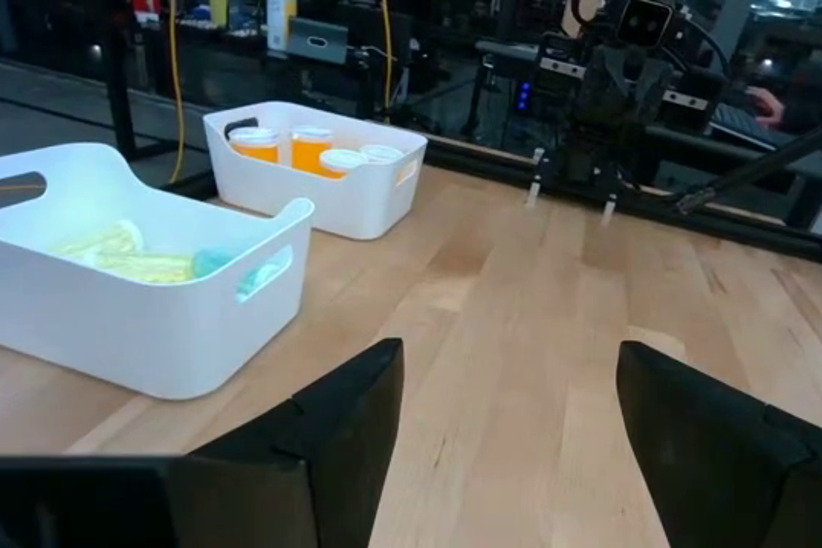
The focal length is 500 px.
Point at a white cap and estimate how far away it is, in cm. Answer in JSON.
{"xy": [338, 159], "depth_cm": 46.3}
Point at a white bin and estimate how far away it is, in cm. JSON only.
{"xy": [162, 338], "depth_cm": 25.4}
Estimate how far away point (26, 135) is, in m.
2.766
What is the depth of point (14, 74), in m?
3.703
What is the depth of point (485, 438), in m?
0.292
